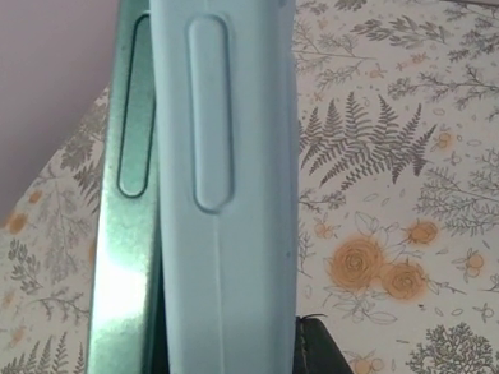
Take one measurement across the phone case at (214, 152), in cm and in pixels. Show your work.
True size ≈ 1.3 cm
Opposite edges: (158, 152), (294, 152)
Apparent size = 294 − 158 = 136 px
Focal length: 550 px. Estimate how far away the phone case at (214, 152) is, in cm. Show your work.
Depth = focal length × true size / apparent size = 550 × 1.3 / 136 = 5.3 cm
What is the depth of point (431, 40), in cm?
50.3
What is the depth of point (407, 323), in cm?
38.1
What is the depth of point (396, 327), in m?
0.383
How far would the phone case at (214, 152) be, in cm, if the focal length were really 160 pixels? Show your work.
Depth = focal length × true size / apparent size = 160 × 1.3 / 136 = 1.5 cm
